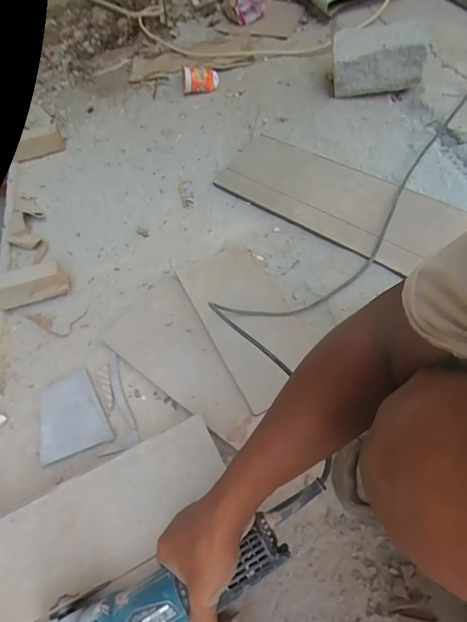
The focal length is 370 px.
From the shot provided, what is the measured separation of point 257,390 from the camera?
0.563 metres

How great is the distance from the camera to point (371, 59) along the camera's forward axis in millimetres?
856

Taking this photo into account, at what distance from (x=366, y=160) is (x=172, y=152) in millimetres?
469

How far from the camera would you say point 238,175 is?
0.845 meters

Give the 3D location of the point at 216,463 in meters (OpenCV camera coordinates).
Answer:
(-0.021, 0.194, 0.464)

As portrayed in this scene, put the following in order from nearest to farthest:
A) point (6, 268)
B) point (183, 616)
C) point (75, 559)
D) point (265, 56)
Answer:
point (183, 616)
point (75, 559)
point (6, 268)
point (265, 56)

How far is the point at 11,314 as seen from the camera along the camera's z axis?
70.5 centimetres

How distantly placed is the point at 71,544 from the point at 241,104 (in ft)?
3.437

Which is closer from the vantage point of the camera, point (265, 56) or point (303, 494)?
point (303, 494)

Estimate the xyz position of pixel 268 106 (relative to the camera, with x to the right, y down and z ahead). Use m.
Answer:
(0.093, -0.543, 0.972)

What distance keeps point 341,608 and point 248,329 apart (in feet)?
1.287

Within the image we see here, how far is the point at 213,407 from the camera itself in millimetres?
567

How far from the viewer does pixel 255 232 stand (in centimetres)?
75.1

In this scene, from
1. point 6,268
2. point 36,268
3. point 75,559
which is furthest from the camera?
point 6,268

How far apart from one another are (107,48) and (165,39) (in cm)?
20.1

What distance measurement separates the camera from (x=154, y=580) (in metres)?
0.352

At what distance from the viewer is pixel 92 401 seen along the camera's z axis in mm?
593

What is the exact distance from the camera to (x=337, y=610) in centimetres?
44.4

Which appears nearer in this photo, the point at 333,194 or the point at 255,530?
the point at 255,530

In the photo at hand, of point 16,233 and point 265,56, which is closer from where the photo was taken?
point 16,233

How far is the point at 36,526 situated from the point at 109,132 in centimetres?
94.9

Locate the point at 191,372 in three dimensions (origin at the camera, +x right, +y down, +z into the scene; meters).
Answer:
(-0.069, 0.101, 0.601)

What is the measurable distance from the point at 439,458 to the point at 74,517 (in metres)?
0.450
